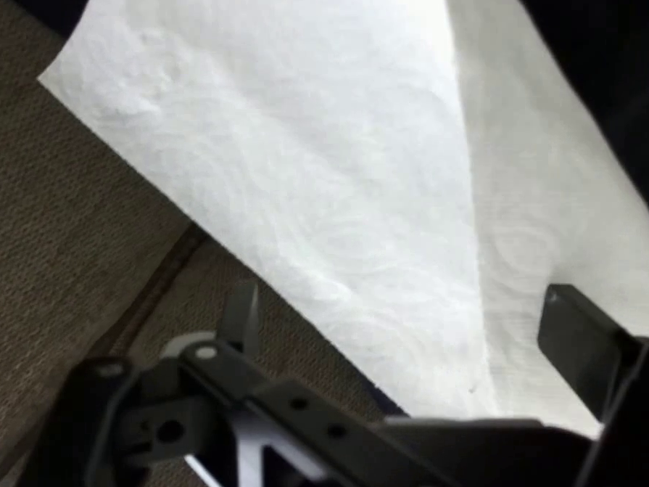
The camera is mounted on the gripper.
Q1. what is the distance from camera to the point at (79, 6) minus the distance to the point at (531, 236)
In centimetres, please. Reply in plain English.
A1. About 3.8 cm further away.

Q2. what is the distance from camera to the point at (553, 310) minus the distance to the point at (411, 439)
In centimetres, please. Reply in plain English.
A2. About 6.4 cm further away.

Q3. what is the distance from camera to the point at (453, 414) minus the distance to the point at (498, 472)
In centimetres, please. Reply in plain English.
A3. About 11.5 cm further away.

